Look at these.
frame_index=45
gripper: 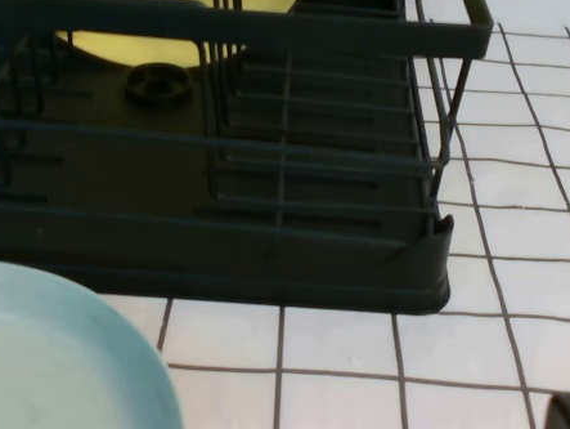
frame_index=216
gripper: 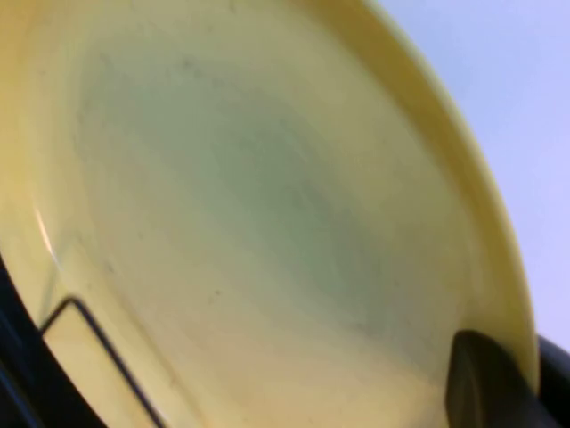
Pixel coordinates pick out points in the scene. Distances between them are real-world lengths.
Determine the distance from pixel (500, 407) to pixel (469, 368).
1.6 cm
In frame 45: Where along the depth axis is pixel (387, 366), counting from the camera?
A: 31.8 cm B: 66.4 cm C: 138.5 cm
A
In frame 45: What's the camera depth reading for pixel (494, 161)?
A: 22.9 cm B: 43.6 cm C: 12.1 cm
B
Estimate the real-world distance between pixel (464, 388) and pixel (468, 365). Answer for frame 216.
0.5 cm
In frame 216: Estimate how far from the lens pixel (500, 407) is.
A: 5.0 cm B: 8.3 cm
B
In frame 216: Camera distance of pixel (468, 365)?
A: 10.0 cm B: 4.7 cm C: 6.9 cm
A
